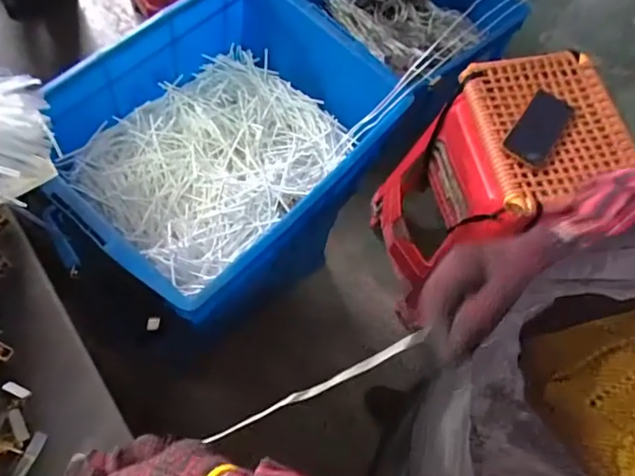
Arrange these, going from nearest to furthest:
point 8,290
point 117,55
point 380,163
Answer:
point 8,290, point 117,55, point 380,163

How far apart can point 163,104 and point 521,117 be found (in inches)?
26.15

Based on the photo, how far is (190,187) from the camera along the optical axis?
897mm

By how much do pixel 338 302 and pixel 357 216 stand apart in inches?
10.05

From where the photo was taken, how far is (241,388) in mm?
1209

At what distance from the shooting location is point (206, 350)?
116.8 centimetres

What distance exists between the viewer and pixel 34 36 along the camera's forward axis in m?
1.619

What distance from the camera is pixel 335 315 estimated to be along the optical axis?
1.289 metres

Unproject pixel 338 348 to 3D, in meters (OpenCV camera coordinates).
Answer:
(0.052, 0.284, 1.281)

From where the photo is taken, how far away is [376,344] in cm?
130.9

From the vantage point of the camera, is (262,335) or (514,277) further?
(262,335)

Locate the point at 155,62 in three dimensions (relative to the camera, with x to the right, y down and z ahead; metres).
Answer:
(-0.302, -0.327, 0.917)

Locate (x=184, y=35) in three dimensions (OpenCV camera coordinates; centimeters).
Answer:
(-25.2, -38.3, 93.6)

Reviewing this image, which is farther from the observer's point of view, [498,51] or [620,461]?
[498,51]

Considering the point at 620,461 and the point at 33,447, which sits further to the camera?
the point at 33,447

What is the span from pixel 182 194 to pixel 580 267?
0.724 metres

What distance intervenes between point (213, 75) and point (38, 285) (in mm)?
601

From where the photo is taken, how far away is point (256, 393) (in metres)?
1.226

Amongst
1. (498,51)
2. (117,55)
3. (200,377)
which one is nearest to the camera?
(117,55)

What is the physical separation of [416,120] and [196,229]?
27.94 inches

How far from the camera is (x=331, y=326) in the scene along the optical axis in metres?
1.283

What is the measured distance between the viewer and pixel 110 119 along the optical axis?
0.900 meters

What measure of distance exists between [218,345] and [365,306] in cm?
40.1
